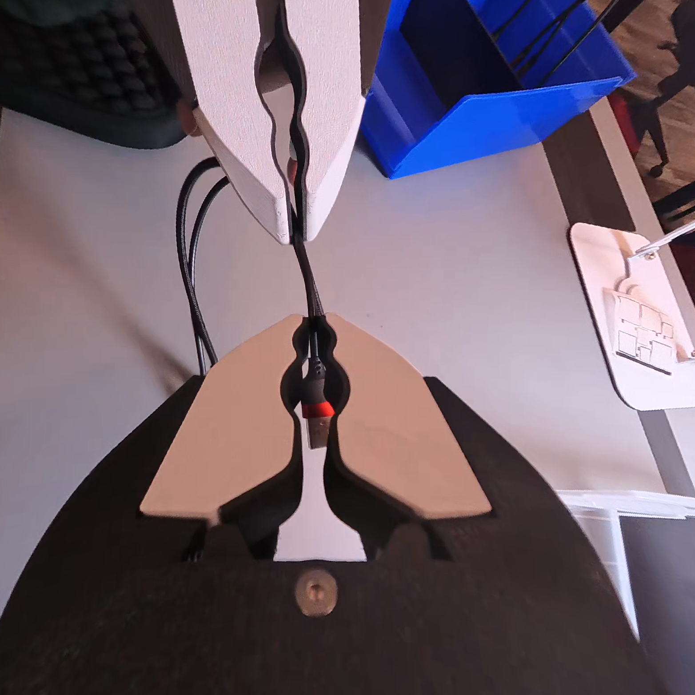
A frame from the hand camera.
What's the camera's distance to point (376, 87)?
~30 centimeters

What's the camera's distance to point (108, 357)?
~21 centimeters

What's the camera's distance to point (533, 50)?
~44 centimeters

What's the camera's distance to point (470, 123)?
~31 centimeters

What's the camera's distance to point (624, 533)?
~34 centimeters

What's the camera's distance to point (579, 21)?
~41 centimeters

